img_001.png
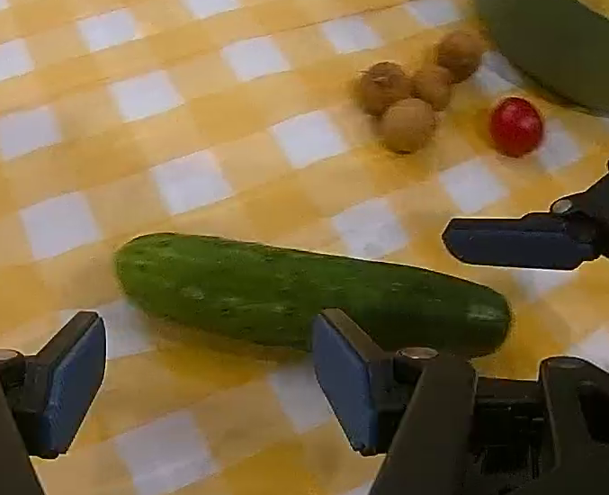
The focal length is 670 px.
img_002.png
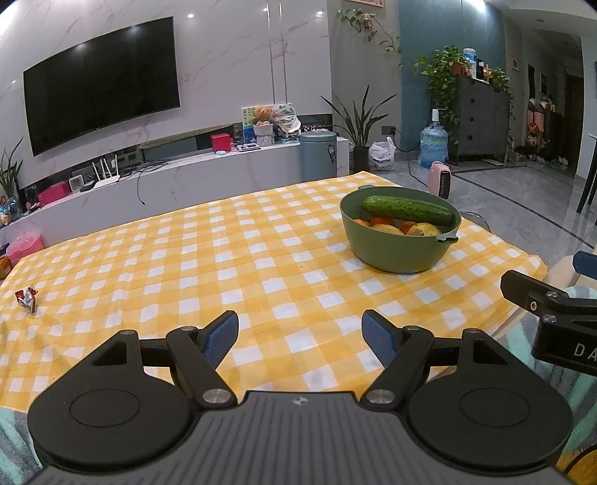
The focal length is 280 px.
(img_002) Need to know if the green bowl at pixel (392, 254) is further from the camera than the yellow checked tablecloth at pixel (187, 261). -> No.
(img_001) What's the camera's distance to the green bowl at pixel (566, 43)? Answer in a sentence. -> By my estimate, the green bowl at pixel (566, 43) is 0.319 m from the camera.
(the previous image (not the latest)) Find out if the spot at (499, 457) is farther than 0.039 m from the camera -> Yes.
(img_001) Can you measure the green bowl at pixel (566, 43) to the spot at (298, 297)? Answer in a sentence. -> The distance from the green bowl at pixel (566, 43) to the spot at (298, 297) is 0.200 m.
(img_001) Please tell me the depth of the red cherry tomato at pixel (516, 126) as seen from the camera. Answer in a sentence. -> The camera is separated from the red cherry tomato at pixel (516, 126) by 0.329 m.
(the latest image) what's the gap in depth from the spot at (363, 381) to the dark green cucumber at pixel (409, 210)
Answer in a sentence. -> Along the optical axis, the dark green cucumber at pixel (409, 210) is offset behind the spot at (363, 381) by 0.158 m.
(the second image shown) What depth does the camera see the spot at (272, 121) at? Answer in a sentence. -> The spot at (272, 121) has a depth from the camera of 1.878 m.
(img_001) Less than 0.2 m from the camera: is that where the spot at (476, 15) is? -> No.
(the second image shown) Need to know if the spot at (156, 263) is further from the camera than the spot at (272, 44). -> No.
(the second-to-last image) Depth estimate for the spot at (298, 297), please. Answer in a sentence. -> Relative to the camera, the spot at (298, 297) sits at a depth of 0.242 m.
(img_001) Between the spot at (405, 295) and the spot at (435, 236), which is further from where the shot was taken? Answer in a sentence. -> Of the spot at (435, 236) and the spot at (405, 295), the one with the larger depth is the spot at (435, 236).
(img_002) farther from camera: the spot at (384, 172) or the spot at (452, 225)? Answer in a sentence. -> Of the spot at (384, 172) and the spot at (452, 225), the more distant from the viewpoint is the spot at (384, 172).
